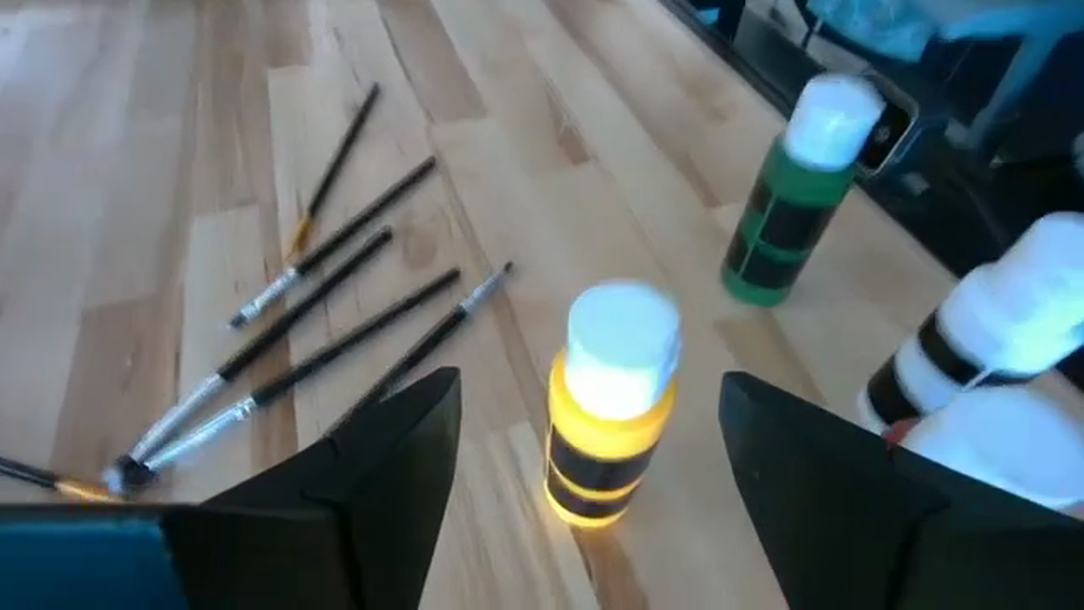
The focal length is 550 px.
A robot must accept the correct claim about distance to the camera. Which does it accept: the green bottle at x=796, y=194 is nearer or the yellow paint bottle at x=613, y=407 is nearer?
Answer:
the yellow paint bottle is nearer
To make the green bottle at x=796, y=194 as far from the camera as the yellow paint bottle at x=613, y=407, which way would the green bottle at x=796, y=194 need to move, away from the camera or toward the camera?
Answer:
toward the camera
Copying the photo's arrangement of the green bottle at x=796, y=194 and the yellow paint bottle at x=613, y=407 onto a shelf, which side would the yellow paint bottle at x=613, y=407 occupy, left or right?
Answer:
left
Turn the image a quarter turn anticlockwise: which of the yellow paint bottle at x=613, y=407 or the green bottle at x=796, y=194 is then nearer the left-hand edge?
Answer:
the green bottle
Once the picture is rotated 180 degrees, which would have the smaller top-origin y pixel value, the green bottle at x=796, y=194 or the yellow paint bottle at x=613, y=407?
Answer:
the yellow paint bottle
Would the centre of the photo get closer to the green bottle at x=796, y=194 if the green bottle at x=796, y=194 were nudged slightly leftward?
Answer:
yes
